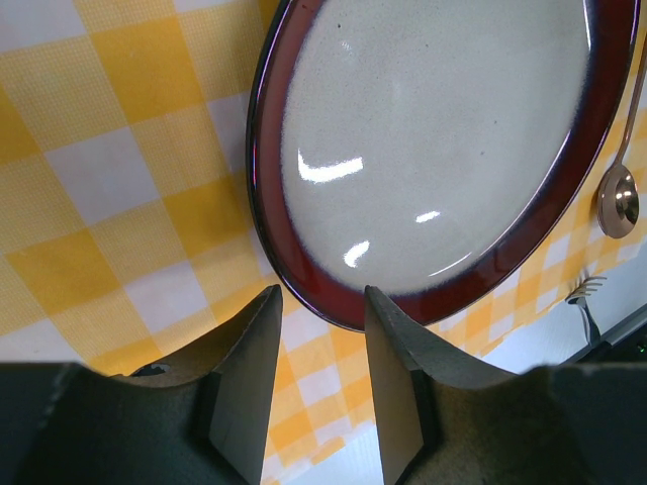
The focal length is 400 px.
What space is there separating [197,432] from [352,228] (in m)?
0.131

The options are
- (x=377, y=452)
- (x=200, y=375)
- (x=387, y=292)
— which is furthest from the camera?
(x=377, y=452)

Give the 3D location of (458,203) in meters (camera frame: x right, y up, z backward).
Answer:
(0.068, 0.023, -0.204)

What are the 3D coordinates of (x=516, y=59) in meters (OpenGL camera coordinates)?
(0.085, 0.085, -0.175)

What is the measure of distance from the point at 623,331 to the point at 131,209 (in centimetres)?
55.8

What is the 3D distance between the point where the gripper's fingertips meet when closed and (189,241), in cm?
5.4

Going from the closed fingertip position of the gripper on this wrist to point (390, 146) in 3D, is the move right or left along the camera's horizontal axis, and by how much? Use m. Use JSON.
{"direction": "right", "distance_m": 0.029}

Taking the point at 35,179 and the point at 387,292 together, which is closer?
the point at 35,179

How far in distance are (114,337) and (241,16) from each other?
0.410 feet

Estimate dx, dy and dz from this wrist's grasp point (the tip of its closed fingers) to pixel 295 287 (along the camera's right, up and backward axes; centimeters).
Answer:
(-1.1, 0.2, -1.1)

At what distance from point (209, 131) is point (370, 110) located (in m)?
0.062

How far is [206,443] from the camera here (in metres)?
0.060

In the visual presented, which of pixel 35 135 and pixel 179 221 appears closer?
pixel 35 135

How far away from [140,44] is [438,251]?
0.537 ft

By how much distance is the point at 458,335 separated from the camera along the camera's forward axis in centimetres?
28.2

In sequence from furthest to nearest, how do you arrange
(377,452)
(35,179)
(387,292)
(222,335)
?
(377,452) > (387,292) > (35,179) > (222,335)

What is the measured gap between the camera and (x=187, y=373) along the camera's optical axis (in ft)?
0.232

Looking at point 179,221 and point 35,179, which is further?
point 179,221

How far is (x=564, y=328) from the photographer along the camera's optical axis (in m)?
0.386

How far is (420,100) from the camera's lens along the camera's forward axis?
0.162 metres

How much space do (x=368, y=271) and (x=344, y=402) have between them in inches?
4.11

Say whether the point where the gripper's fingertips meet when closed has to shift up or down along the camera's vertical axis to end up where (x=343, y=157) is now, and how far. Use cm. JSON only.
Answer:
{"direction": "up", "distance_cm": 5.4}

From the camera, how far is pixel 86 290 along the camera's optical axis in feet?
0.459

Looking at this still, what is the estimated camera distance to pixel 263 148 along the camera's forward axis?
130mm

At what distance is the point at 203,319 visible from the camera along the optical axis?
170mm

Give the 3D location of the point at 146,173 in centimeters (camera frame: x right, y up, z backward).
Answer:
(-6.0, 2.5, -13.2)

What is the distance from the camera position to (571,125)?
215 mm
